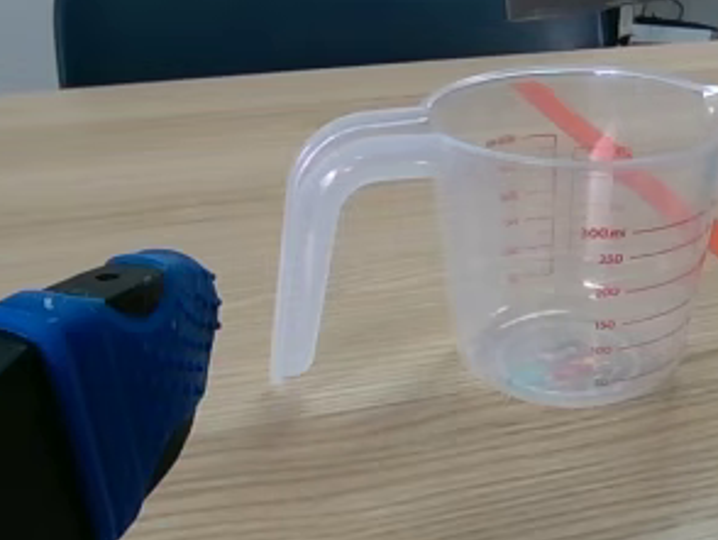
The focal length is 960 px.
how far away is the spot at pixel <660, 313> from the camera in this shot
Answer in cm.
27.9 cm

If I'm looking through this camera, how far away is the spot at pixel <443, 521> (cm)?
24.9 cm

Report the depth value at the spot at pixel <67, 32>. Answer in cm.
72.0 cm

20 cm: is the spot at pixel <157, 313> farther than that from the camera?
no

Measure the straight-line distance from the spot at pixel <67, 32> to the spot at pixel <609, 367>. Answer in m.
0.556 m

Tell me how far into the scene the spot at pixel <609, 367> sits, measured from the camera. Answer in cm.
28.4 cm

